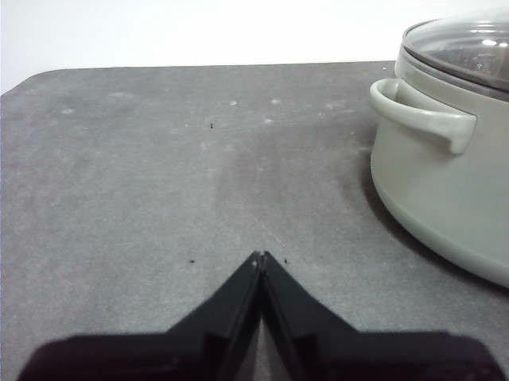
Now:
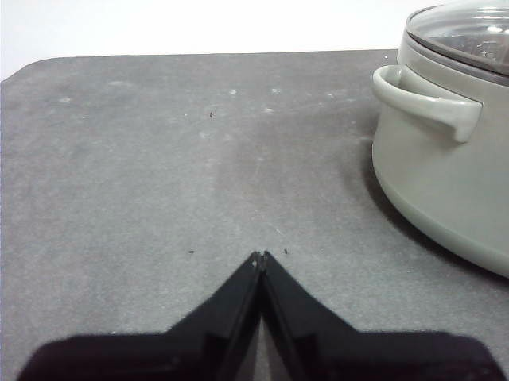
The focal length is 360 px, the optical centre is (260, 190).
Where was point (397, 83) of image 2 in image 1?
[394, 96]
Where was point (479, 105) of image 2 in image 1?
[474, 118]
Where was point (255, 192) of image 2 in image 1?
[255, 202]
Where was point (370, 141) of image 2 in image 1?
[369, 152]
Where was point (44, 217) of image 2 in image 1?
[47, 227]
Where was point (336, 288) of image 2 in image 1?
[335, 298]
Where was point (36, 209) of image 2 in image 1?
[38, 220]
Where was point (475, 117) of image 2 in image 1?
[470, 129]
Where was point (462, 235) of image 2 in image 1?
[460, 245]
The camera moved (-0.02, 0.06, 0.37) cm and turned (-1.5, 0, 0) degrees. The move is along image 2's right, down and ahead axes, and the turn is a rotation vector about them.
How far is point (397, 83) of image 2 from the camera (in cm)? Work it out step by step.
Match in image 1: (394, 96)
Lens distortion: small
With the camera's turn undone = (394, 96) rotated by (1.5, 0, 0) degrees = (395, 86)
Shift in y = 86 - 83 = 3 px, too small to triangulate
Depth: about 25.1 cm
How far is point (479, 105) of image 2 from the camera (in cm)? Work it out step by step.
Match in image 1: (474, 118)
Lens distortion: small
With the camera's turn undone = (474, 118) rotated by (1.5, 0, 0) degrees = (475, 108)
Shift in x = 475 - 479 = -4 px, too small to triangulate
Depth: about 20.0 cm
